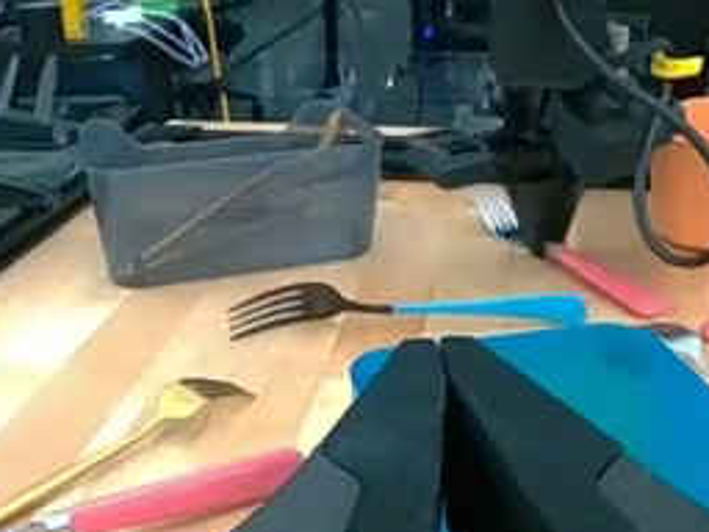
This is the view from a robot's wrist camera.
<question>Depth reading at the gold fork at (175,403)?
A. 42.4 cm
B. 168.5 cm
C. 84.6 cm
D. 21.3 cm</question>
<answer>A.</answer>
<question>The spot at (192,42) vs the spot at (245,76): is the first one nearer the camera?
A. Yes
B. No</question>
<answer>A.</answer>
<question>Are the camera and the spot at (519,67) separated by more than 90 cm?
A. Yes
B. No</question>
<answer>B.</answer>
